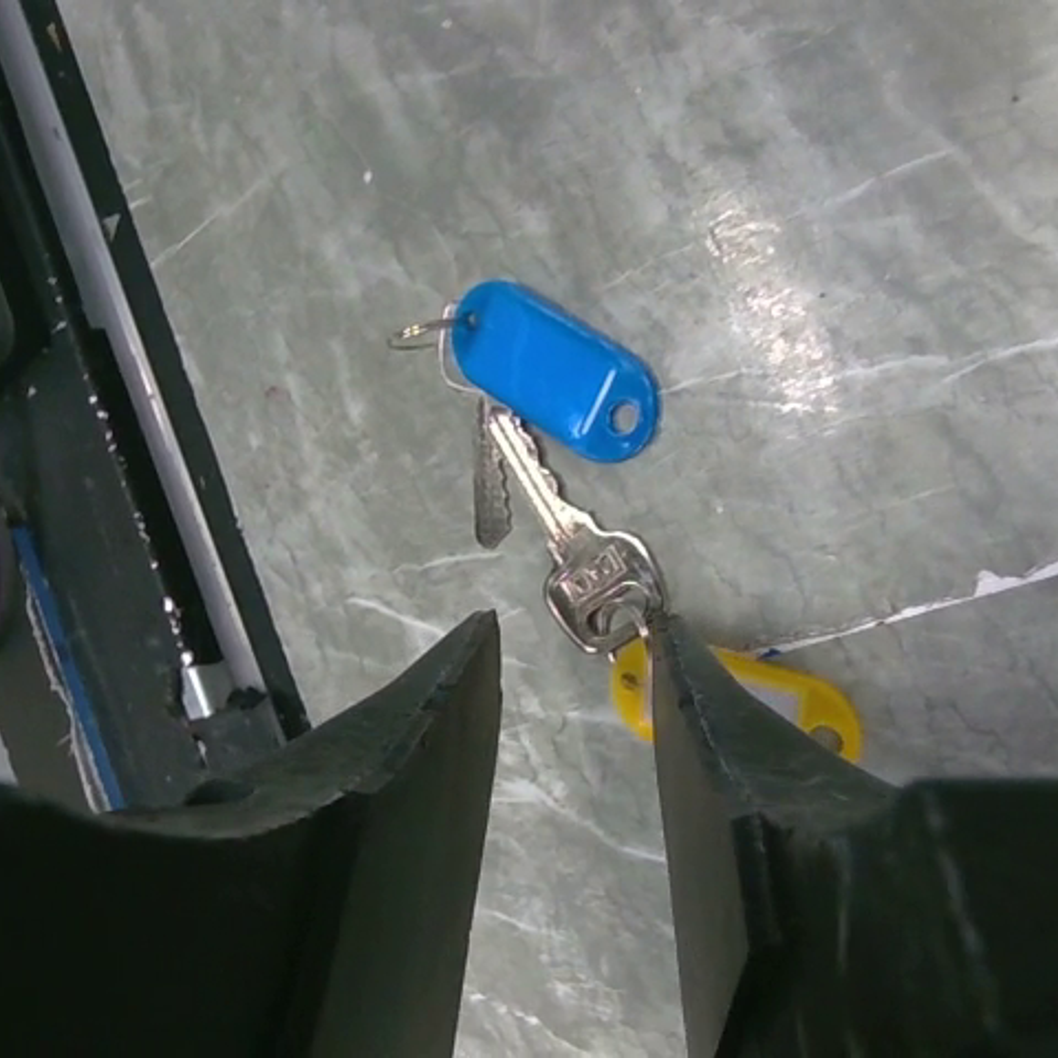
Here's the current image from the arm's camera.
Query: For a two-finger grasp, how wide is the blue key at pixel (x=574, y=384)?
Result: 0.9 inches
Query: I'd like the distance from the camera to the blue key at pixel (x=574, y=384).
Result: 6.5 inches
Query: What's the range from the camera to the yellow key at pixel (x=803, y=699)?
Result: 6.1 inches
